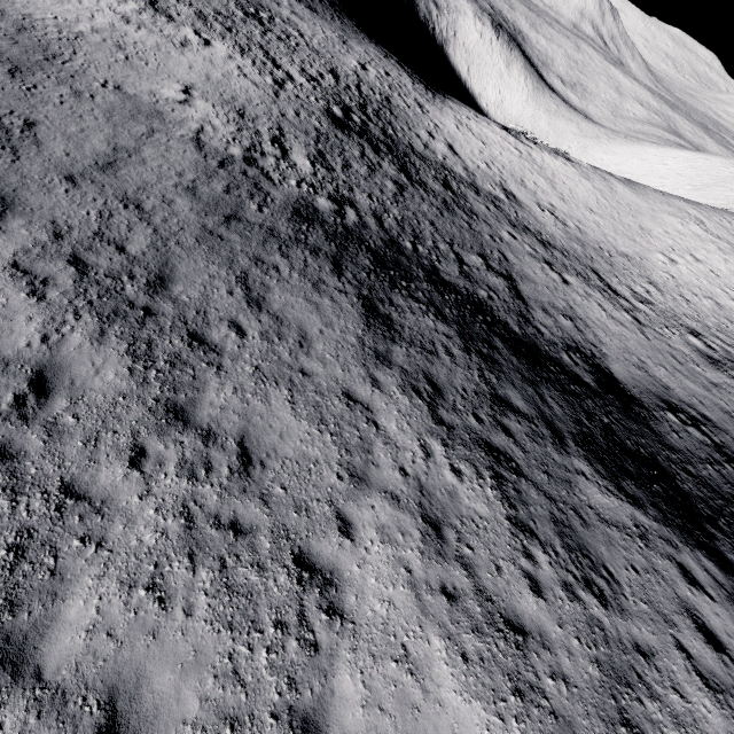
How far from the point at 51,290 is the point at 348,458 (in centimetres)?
786

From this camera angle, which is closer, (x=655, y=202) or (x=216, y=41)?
(x=216, y=41)

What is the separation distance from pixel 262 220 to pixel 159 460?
9768mm

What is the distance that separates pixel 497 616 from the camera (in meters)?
6.96

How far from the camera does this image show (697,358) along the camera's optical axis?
20203mm

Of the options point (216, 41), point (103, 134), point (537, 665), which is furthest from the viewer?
point (216, 41)

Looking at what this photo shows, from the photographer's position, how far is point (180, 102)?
667 inches

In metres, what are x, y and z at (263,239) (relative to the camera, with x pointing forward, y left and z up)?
(12.88, 3.64, 4.49)

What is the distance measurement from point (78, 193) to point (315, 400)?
953cm

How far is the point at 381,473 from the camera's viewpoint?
8414 mm

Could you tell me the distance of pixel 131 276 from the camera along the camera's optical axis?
9594 millimetres

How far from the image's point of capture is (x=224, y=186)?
46.2 ft

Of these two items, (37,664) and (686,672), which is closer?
(37,664)

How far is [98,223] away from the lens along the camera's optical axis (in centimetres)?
1037

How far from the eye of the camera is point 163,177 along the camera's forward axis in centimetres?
1292

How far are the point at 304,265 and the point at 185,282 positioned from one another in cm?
408

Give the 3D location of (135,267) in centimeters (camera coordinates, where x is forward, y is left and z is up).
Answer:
(984, 620, 266)

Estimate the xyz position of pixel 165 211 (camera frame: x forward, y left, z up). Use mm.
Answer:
(11781, 6461, 4989)

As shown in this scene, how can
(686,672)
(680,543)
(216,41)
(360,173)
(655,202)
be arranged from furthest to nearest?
(655,202)
(216,41)
(360,173)
(680,543)
(686,672)

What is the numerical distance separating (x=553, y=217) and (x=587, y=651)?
30.2m

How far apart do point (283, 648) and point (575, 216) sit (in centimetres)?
3562

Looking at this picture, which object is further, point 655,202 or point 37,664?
point 655,202

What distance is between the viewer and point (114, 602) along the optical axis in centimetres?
545
